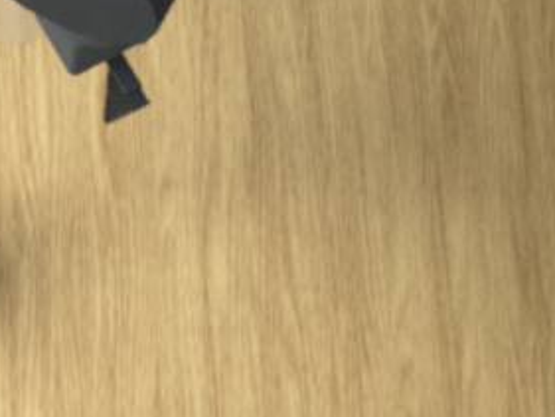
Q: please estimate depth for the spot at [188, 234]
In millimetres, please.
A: 1197
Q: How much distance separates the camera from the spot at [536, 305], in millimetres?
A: 1218
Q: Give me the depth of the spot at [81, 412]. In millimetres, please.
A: 1154
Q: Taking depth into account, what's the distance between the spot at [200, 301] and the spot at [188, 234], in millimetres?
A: 47
